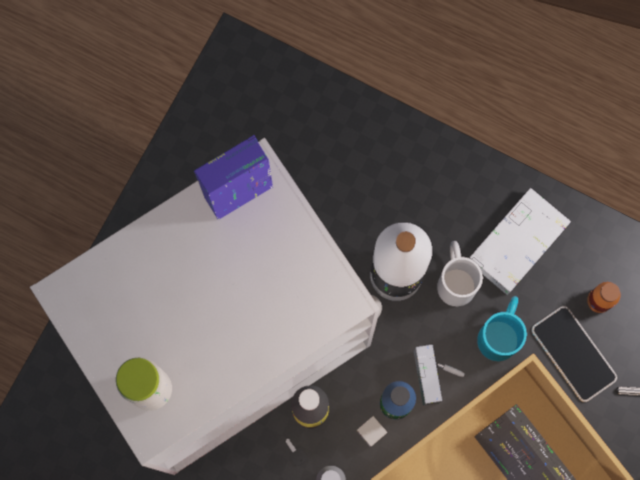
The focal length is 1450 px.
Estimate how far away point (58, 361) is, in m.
2.453
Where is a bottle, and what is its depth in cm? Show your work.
Location: (397, 400)
Edges: (385, 388), (409, 412)
Span in pixels = sqrt((409 - 385)^2 + (412 - 388)^2) = 34 px
True span ≈ 5.4 cm
Distance = focal length * true span / span in pixels = 1450 * 5.4 / 34 = 230.3 cm
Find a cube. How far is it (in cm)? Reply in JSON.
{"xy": [371, 431], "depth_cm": 239.4}
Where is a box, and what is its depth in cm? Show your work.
Location: (235, 177)
Edges: (204, 196), (268, 158)
Span in pixels = sqrt((268 - 204)^2 + (196 - 158)^2) = 74 px
True span ≈ 9.7 cm
Distance = focal length * true span / span in pixels = 1450 * 9.7 / 74 = 190.1 cm
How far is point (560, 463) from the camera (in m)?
2.351
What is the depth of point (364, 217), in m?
2.498
